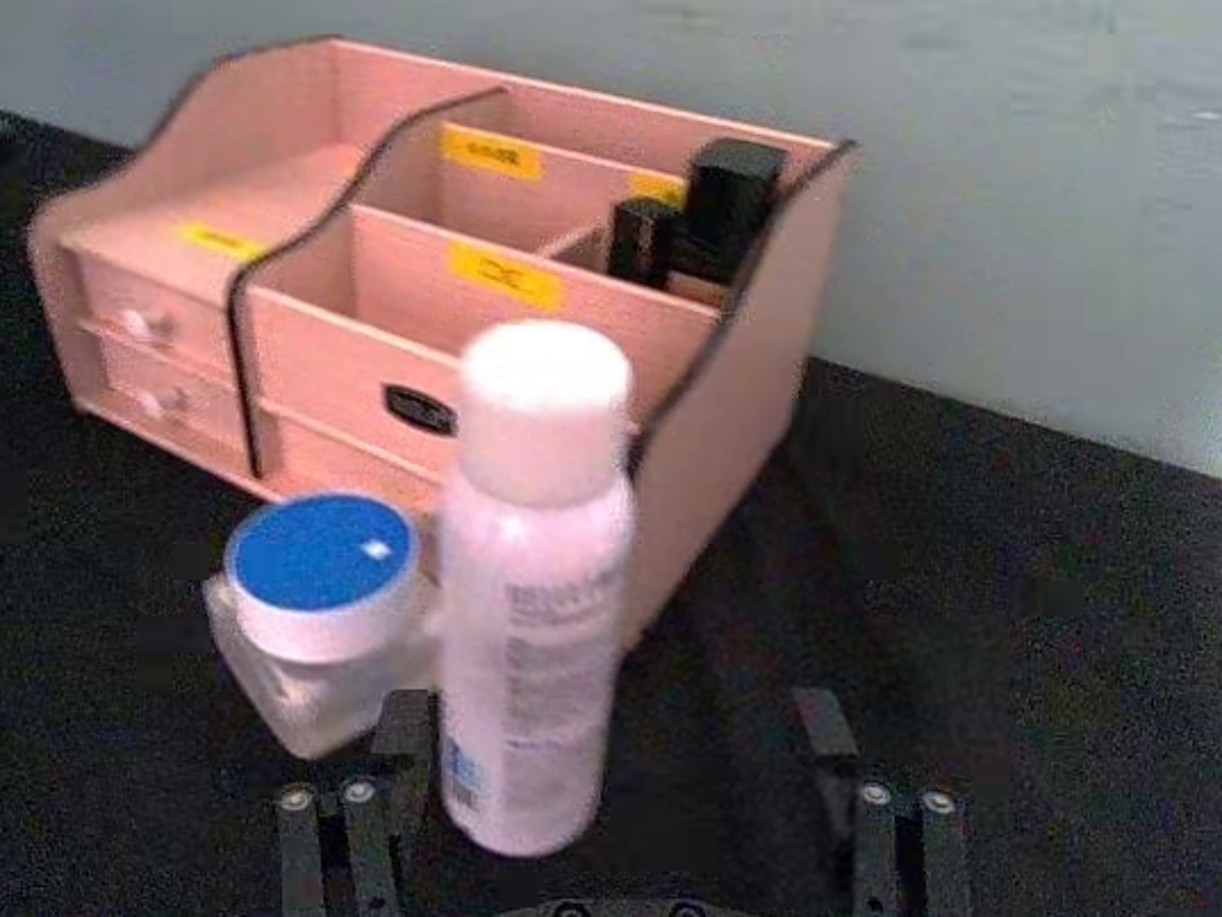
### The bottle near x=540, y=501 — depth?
The camera is 18.2 cm from the bottle near x=540, y=501.

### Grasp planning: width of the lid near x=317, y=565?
I'd say 5.1 cm.

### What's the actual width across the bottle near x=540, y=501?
Around 4.0 cm across.

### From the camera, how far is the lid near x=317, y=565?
25.5 cm, roughly.

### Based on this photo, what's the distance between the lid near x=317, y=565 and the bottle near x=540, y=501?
10.1 cm or so.

